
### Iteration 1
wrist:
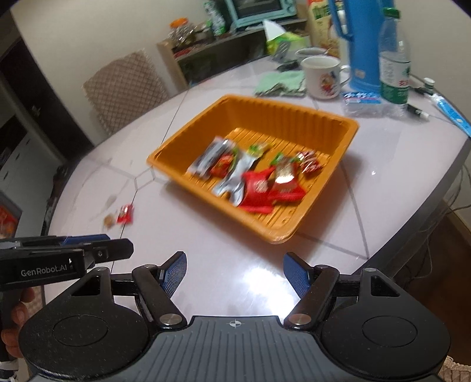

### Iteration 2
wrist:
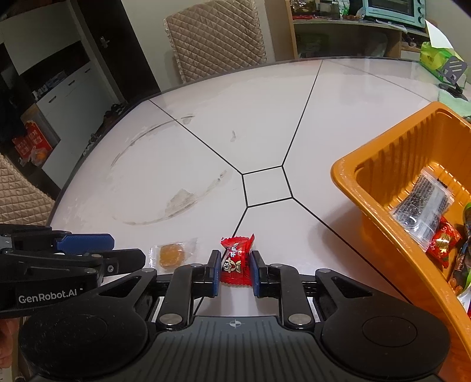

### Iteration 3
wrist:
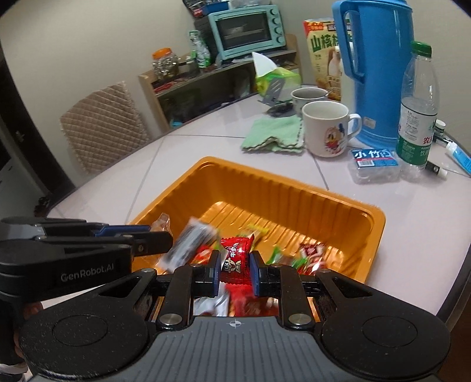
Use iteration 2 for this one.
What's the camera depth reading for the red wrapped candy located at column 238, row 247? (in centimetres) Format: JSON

{"value_cm": 14.5}

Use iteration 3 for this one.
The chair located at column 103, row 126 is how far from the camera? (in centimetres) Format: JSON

{"value_cm": 98.1}

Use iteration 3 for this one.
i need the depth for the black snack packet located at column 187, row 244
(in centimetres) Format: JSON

{"value_cm": 28.3}

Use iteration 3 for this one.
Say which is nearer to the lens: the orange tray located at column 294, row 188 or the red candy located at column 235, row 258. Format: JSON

{"value": "red candy"}

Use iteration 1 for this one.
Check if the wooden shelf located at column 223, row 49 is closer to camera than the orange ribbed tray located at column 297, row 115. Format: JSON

{"value": false}

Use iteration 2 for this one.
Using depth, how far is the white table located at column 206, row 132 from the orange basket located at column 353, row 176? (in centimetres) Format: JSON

{"value_cm": 23.5}

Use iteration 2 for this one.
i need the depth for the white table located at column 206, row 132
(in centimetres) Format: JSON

{"value_cm": 30.9}

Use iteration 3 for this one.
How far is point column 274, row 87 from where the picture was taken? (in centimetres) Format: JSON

{"value_cm": 50.8}

